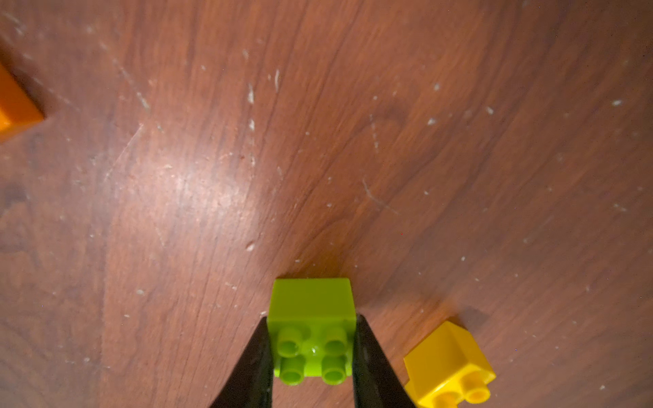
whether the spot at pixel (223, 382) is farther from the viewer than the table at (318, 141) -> Yes.
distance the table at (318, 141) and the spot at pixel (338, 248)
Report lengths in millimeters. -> About 39 mm.
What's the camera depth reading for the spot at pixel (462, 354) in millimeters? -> About 96 mm.
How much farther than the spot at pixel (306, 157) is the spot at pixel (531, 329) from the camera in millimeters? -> About 37 mm.
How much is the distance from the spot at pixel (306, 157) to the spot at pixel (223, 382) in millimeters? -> About 129 mm.
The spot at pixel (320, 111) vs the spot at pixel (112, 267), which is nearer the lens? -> The spot at pixel (320, 111).
